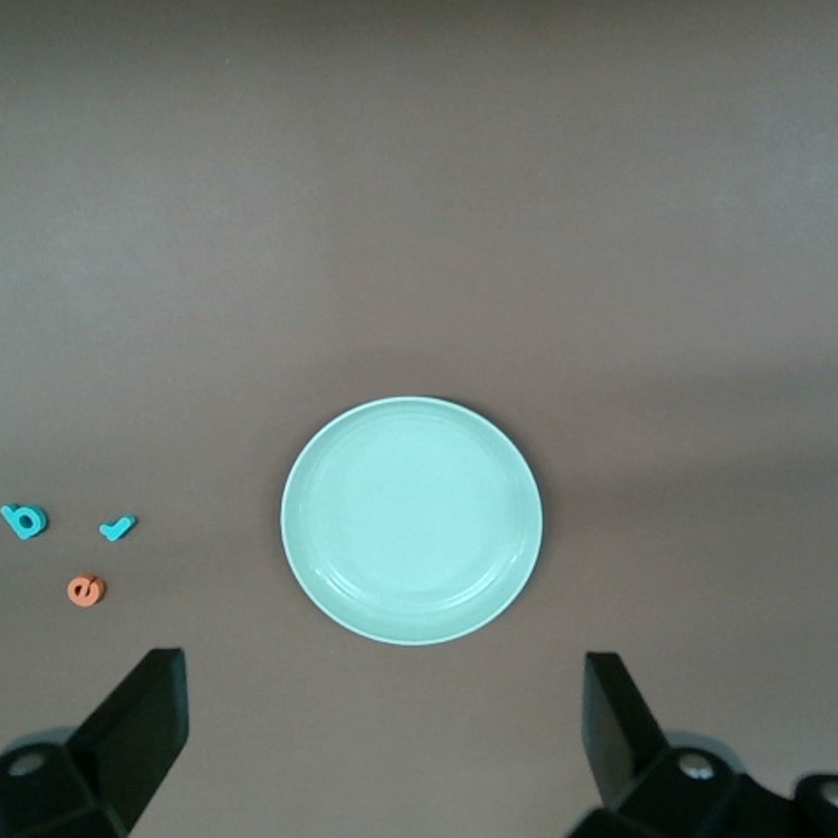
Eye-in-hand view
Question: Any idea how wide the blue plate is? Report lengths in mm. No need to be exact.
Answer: roughly 197 millimeters

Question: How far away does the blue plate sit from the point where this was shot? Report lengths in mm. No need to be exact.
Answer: roughly 535 millimeters

